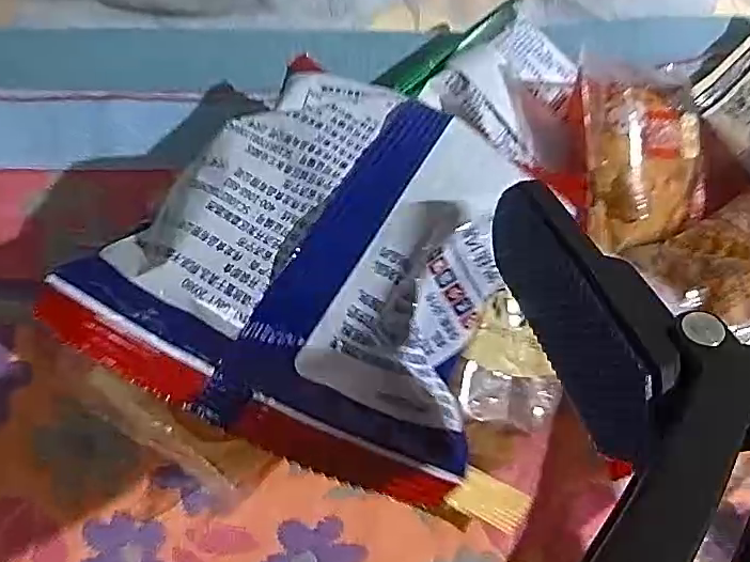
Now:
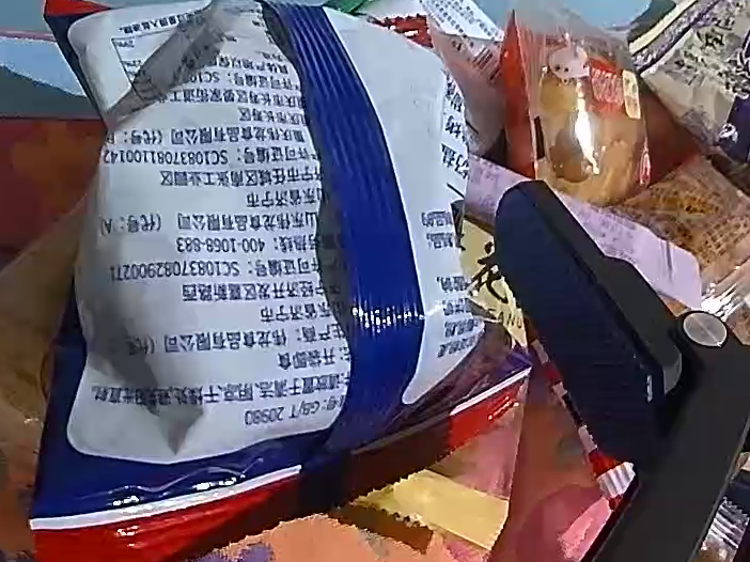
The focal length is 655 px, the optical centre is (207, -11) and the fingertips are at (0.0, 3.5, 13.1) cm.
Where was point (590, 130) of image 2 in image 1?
[643, 177]
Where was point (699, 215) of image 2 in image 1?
[733, 259]
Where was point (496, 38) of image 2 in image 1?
[571, 81]
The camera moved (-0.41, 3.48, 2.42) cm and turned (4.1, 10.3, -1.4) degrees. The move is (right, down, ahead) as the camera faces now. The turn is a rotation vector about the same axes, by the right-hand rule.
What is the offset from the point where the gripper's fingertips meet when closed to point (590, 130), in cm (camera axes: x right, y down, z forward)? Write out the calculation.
In image 1: (643, 177)
Lens distortion: too large to triangulate
Depth ≈ 15.9 cm
Right of the camera ≈ 10.8 cm
Down from the camera ≈ 4.0 cm
From the fingertips = (right, down, depth) − fingertips = (10.8, 4.0, 15.9) − (0.0, 3.5, 13.1) = (10.8, 0.5, 2.8) cm
Would the fingertips close on that exact spot? no
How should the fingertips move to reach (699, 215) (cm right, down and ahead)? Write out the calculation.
In image 1: (733, 259)
Lens distortion: too large to triangulate
Depth ≈ 13.7 cm
Right of the camera ≈ 13.8 cm
Down from the camera ≈ 6.3 cm
From the fingertips = (right, down, depth) − fingertips = (13.8, 6.3, 13.7) − (0.0, 3.5, 13.1) = (13.8, 2.8, 0.6) cm
Would the fingertips close on that exact spot? no
